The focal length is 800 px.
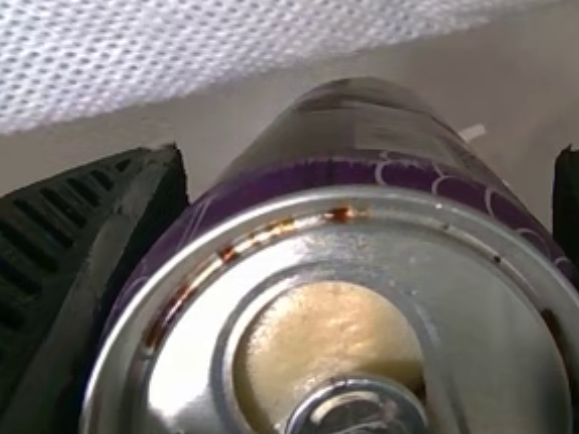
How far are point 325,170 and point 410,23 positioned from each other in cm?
1.7

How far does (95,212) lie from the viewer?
4.11 inches

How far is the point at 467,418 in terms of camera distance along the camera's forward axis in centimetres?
8.2

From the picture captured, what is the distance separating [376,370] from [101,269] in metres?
0.034

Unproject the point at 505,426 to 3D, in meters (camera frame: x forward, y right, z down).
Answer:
(0.082, 0.022, 0.021)

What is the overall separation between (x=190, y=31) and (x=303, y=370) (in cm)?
3.5

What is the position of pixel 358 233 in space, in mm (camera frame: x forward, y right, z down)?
(80, 7, 2)

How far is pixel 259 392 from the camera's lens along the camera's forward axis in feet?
0.273

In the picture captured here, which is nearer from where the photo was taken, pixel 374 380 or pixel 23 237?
pixel 374 380

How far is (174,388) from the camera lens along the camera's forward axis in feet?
0.277

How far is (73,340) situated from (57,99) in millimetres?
24

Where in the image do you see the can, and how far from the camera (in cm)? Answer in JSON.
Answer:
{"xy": [501, 350], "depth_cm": 8.1}

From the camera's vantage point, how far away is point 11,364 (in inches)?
3.25

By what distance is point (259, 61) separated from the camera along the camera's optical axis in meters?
0.083

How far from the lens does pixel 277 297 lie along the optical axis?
82 mm

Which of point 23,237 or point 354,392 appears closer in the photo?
point 354,392

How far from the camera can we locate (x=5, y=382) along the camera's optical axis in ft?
0.265
